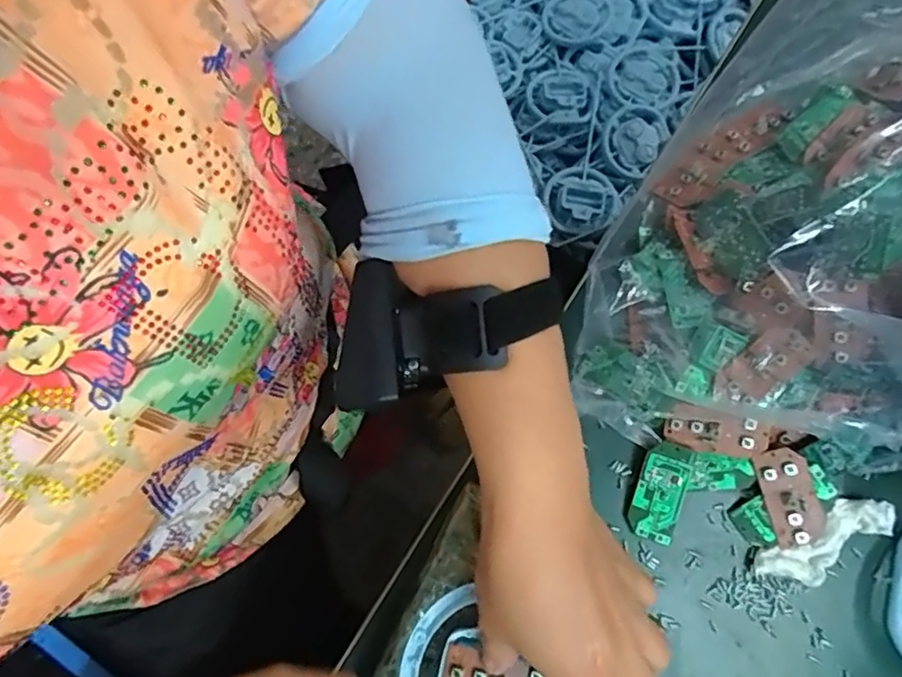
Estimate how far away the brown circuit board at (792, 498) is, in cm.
36.3
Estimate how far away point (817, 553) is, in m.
0.361
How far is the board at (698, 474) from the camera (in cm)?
36.9
